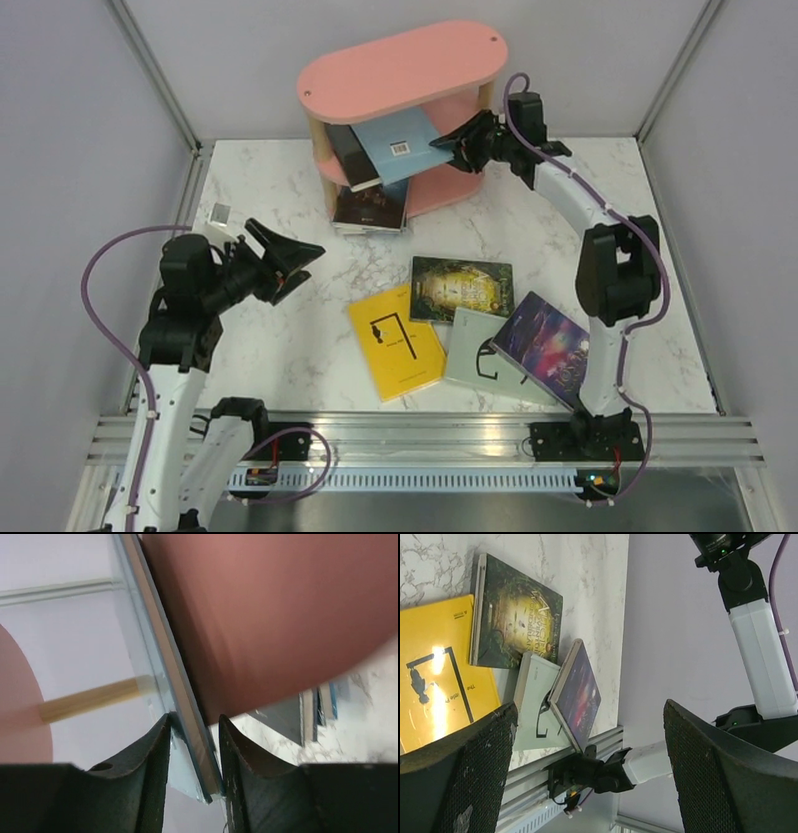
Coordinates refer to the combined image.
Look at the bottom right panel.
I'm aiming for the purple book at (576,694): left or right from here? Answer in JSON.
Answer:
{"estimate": "left"}
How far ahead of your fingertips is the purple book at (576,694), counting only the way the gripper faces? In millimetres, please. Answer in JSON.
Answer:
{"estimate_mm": 253}
